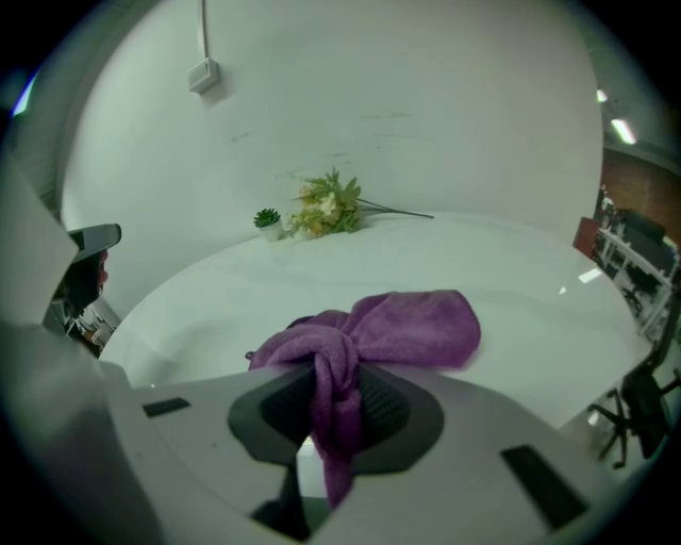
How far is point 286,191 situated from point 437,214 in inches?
16.58

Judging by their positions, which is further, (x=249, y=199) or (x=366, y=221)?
(x=249, y=199)

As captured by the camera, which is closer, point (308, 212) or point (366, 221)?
point (308, 212)

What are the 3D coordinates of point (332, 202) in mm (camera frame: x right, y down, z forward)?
(-21, -164, 337)

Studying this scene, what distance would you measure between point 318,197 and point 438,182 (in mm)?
354

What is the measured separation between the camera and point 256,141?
0.339m

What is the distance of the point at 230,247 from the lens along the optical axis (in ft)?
1.590

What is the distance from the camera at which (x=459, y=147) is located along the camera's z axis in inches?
12.83

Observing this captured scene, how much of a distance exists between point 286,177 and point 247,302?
37.4 cm

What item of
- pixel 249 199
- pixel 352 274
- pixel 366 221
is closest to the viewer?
pixel 352 274

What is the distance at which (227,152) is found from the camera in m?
0.348

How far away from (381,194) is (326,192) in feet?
0.562

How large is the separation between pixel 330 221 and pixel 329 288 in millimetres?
210

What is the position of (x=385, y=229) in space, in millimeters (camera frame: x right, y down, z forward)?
(94, -101, 329)

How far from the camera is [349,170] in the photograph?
15.40 inches

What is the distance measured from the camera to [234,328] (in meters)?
0.175

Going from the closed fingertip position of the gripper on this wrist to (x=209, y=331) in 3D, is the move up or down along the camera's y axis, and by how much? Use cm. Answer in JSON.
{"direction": "down", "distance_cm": 2.3}

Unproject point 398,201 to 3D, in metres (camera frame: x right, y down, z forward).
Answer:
(0.165, -0.219, 0.430)

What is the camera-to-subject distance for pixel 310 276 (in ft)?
0.779

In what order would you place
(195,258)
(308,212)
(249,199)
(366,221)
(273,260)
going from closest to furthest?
1. (273,260)
2. (308,212)
3. (366,221)
4. (249,199)
5. (195,258)

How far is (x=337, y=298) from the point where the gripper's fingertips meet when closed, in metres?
0.085

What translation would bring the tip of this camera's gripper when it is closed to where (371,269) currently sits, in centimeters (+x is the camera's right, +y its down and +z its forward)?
(4.8, -6.2, 11.3)

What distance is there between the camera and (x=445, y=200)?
0.416 m

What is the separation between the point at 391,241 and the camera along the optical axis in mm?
280

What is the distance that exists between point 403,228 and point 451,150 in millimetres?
317

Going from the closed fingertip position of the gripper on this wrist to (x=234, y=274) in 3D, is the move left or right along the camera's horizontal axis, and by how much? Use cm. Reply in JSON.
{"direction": "left", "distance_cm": 22.0}
